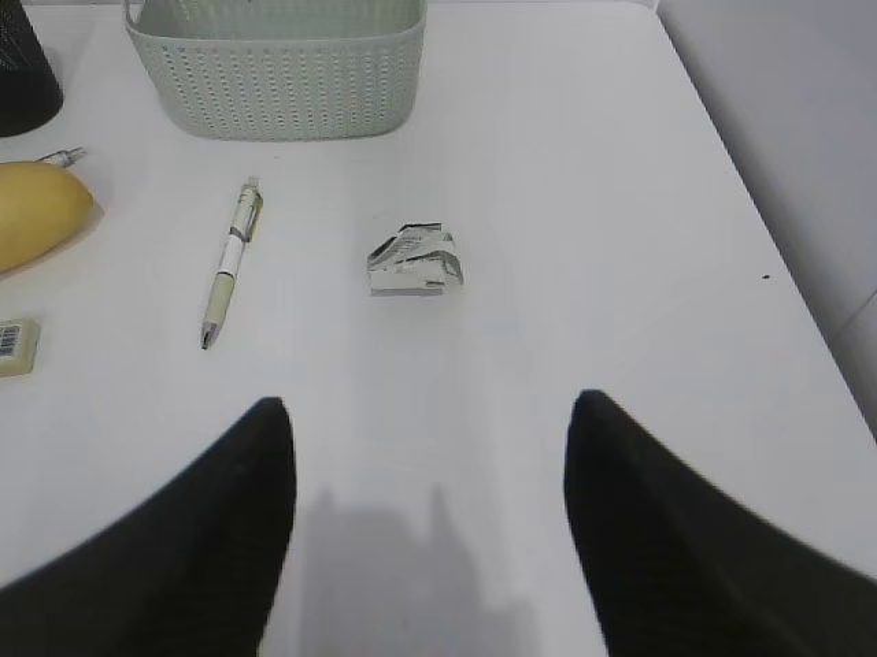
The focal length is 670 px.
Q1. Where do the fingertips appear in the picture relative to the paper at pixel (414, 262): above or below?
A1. Below.

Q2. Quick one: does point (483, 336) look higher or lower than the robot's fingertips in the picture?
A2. Higher.

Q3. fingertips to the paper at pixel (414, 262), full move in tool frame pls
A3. Left: 0.7 cm, down: 8.1 cm, forward: 30.3 cm.

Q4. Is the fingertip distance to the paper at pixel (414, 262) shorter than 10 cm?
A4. No.

